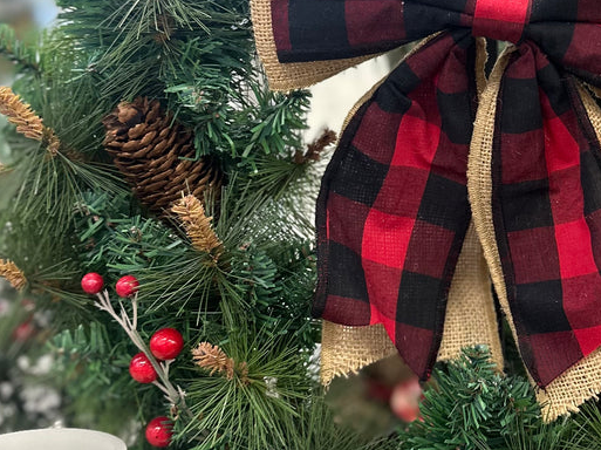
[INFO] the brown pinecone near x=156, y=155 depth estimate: 69.8 cm
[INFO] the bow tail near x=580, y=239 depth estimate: 68.7 cm
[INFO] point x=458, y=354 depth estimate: 69.2 cm
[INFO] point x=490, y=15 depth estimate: 67.5 cm
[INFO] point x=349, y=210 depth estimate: 68.8 cm
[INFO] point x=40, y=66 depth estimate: 74.1 cm
